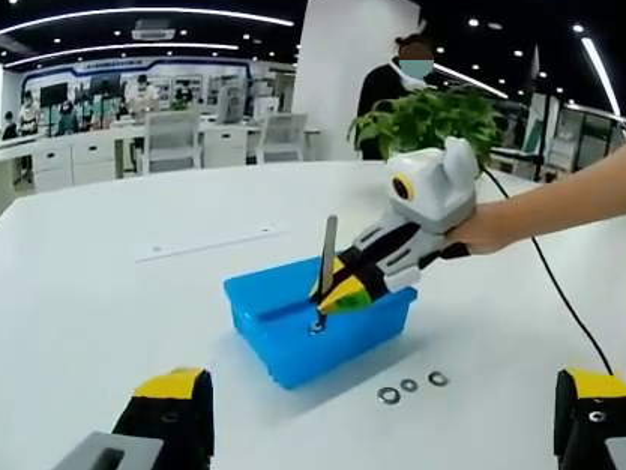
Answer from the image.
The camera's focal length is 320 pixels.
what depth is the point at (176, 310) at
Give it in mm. About 340 mm
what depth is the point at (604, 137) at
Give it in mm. About 3402 mm
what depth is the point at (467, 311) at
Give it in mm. About 361 mm
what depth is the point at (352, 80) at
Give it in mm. About 3081 mm
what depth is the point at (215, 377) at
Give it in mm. About 255 mm
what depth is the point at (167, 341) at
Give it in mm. About 290 mm
